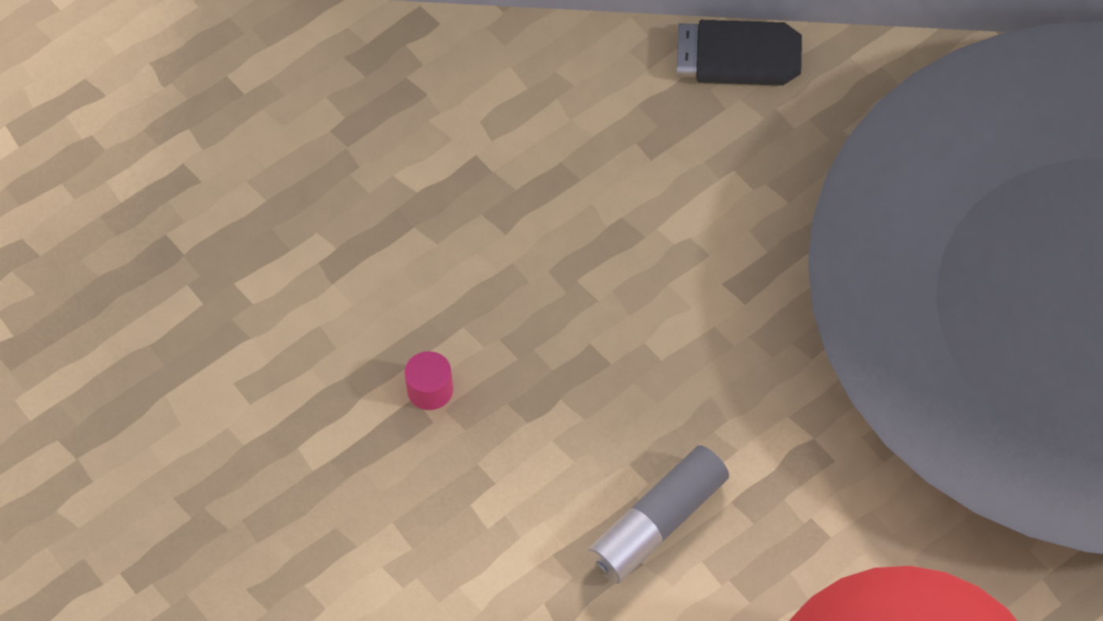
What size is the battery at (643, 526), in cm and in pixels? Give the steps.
Actual size ≈ 5.2 cm
Edges: (598, 570), (718, 457)
Apparent size = √((718 - 598)² + (570 - 457)²) = 165 px
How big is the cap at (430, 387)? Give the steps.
Actual size ≈ 1.9 cm
Edges: (425, 351), (433, 409)
Apparent size = √((433 - 425)² + (409 - 351)²) = 59 px
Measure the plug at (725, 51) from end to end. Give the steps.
Actual size ≈ 4.3 cm
Edges: (678, 50), (801, 54)
Apparent size = √((801 - 678)² + (54 - 50)²) = 123 px
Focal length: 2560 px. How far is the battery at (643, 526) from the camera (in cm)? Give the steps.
Depth = focal length · actual size / apparent size = 2560 · 5.2 / 165 = 80.7 cm
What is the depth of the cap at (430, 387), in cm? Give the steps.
Depth = focal length · actual size / apparent size = 2560 · 1.9 / 59 = 82.4 cm
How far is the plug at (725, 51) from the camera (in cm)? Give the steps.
Depth = focal length · actual size / apparent size = 2560 · 4.3 / 123 = 89.5 cm
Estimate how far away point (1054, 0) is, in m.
0.877
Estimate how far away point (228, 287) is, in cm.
84.8
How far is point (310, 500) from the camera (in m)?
0.807
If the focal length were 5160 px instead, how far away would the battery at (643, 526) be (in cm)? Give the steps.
Depth = focal length · actual size / apparent size = 5160 · 5.2 / 165 = 162.6 cm
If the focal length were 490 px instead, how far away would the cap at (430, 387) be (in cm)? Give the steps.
Depth = focal length · actual size / apparent size = 490 · 1.9 / 59 = 15.8 cm
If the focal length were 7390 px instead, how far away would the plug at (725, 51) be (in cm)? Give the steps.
Depth = focal length · actual size / apparent size = 7390 · 4.3 / 123 = 258.3 cm
